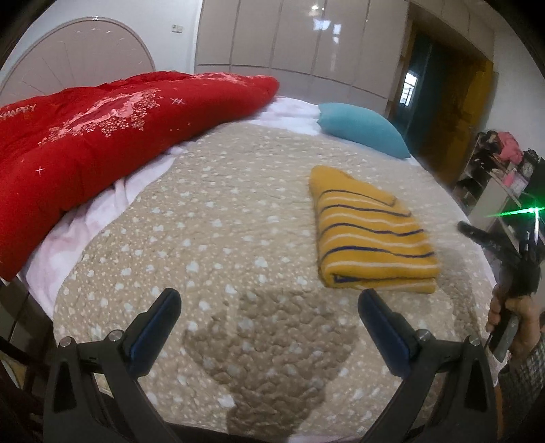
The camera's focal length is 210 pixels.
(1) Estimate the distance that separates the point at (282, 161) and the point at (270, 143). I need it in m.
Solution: 0.094
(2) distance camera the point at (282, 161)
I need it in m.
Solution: 0.524
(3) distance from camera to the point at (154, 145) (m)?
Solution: 0.417
